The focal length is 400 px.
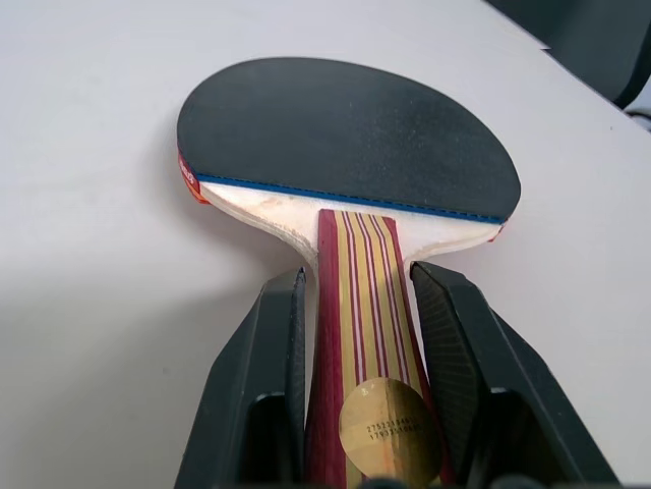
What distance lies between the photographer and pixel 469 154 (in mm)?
162

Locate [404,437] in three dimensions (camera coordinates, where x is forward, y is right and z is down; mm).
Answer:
(68, 14, 33)

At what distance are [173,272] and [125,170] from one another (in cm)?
4.9

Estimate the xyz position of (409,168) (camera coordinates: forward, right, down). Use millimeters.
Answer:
(146, 32, -28)

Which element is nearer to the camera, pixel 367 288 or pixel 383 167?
pixel 367 288

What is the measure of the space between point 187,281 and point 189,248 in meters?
0.014

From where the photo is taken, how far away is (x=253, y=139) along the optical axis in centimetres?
13.8

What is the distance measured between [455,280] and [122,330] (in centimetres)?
9.1

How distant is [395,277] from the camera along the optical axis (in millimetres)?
101

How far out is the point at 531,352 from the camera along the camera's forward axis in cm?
6.3

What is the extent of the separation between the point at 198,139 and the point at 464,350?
105 millimetres

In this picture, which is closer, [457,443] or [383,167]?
[457,443]

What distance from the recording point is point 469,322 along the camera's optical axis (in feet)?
0.223

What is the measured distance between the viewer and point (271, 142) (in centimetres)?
13.8

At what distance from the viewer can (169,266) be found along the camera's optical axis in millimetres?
133

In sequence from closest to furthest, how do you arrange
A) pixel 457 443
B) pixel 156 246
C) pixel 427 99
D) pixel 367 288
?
pixel 457 443, pixel 367 288, pixel 156 246, pixel 427 99

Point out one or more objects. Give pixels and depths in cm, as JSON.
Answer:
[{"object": "paddle", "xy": [347, 139], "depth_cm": 14.9}]

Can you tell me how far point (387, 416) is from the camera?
71mm
